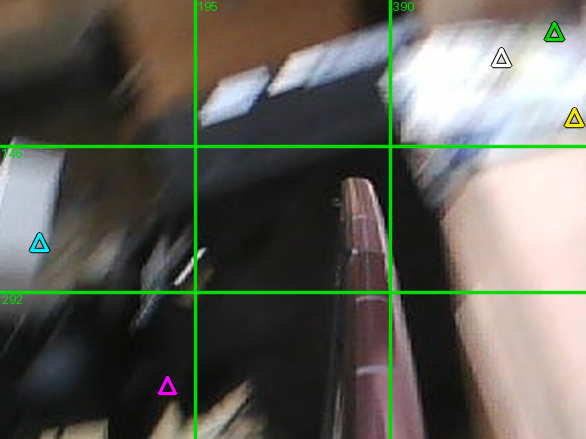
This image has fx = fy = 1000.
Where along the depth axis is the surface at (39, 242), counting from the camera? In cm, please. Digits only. 36.2
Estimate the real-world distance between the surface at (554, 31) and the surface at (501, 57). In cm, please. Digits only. 6.3
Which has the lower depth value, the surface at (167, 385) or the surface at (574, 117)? surface at (167, 385)
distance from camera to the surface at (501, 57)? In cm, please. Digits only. 98.8
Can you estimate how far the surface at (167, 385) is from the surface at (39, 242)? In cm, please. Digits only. 9.5
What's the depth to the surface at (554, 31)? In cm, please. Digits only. 99.9
